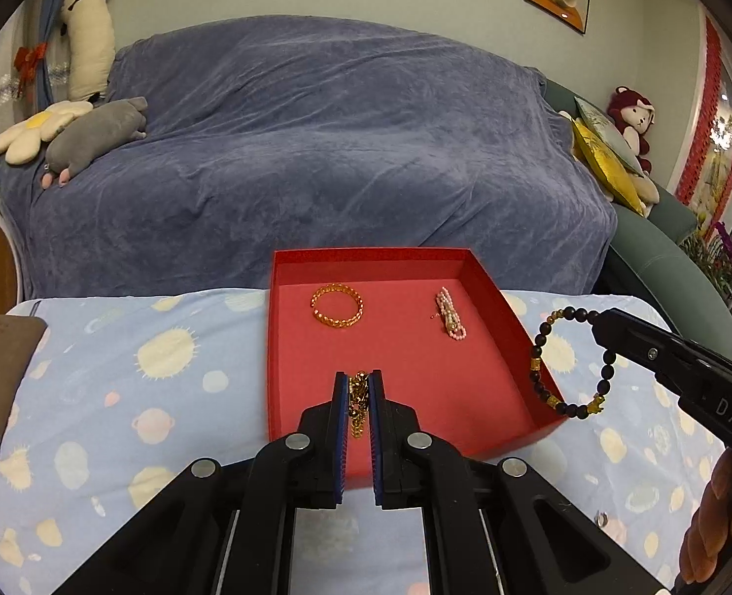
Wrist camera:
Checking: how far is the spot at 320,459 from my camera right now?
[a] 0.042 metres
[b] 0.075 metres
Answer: b
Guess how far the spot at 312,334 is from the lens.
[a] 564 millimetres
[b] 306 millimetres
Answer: b
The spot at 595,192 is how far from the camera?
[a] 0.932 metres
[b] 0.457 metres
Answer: a
